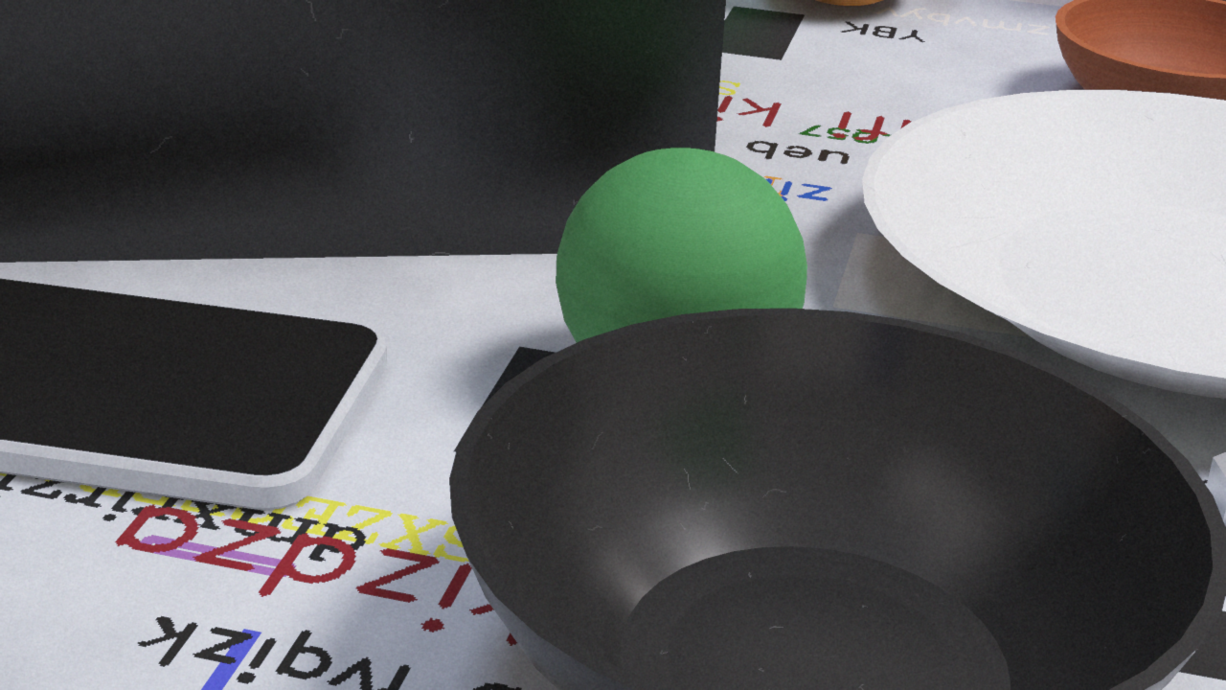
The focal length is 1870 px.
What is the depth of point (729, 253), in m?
0.396
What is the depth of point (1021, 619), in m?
0.348
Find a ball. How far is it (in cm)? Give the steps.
Position in the image: (677, 243)
Edges: (557, 255), (793, 219)
Size in pixels = √((793 - 557)² + (255 - 219)²) = 239 px
True size ≈ 5.2 cm
Distance from the camera = focal length × true size / size in pixels = 1870 × 5.2 / 239 = 40.7 cm
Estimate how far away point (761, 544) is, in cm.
37.2
